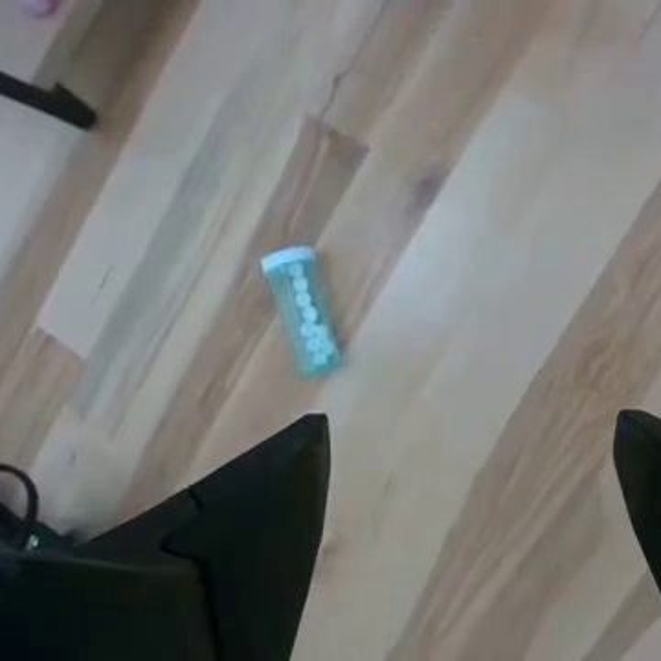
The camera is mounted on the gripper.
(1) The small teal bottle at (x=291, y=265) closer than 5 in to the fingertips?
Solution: no
